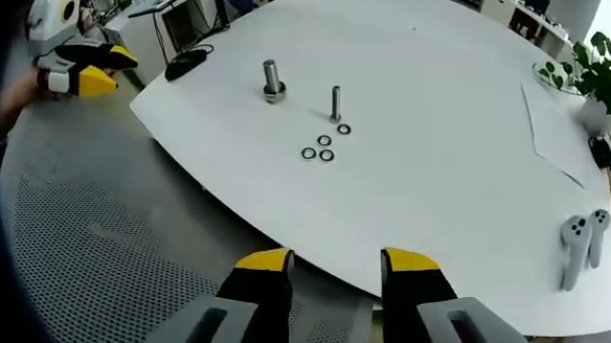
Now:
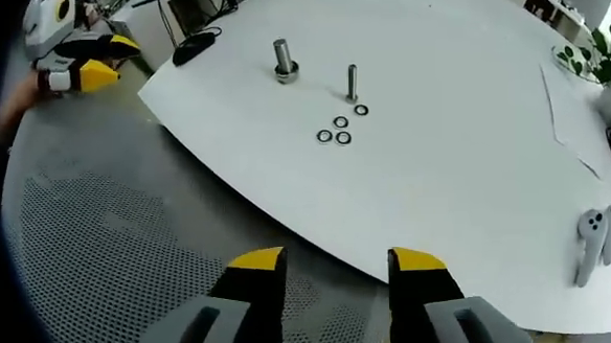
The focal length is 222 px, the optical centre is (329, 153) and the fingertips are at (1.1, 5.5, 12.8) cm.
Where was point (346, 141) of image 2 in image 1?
[329, 158]
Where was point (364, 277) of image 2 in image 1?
[347, 289]
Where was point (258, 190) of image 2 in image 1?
[245, 204]
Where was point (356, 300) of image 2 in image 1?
[338, 313]
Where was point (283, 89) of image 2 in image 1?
[270, 108]
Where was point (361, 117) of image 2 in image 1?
[344, 136]
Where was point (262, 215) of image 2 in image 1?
[249, 228]
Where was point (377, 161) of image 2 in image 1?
[359, 177]
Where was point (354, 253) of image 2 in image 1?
[338, 264]
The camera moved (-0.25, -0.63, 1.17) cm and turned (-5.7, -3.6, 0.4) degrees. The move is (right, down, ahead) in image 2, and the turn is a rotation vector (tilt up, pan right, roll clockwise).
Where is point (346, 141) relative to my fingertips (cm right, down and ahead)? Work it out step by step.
Match in image 1: (329, 158)
Lens distortion: small
With the camera's turn undone = (329, 158) rotated by (5.7, 3.6, -0.4) degrees = (343, 136)
Shift in y = 136 − 141 = -5 px, too small to triangulate
Estimated depth ≈ 26.4 cm
Right of the camera = (x − centre x) × depth / focal length = (346 − 329) × 26.4 / 222 = 2.0 cm
Down from the camera = (y − centre y) × depth / focal length = (141 − 153) × 26.4 / 222 = -1.4 cm
From the fingertips = (right, down, depth) − fingertips = (2.0, -1.4, 26.4) − (1.1, 5.5, 12.8) = (0.9, -6.9, 13.6) cm
Between the fingers? no
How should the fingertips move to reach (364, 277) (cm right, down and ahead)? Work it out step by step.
Match in image 1: (347, 289)
Lens distortion: too large to triangulate
Estimated depth ≈ 19.9 cm
Right of the camera ≈ 3.6 cm
Down from the camera ≈ 12.8 cm
From the fingertips = (right, down, depth) − fingertips = (3.6, 12.8, 19.9) − (1.1, 5.5, 12.8) = (2.5, 7.3, 7.1) cm
Between the fingers? no
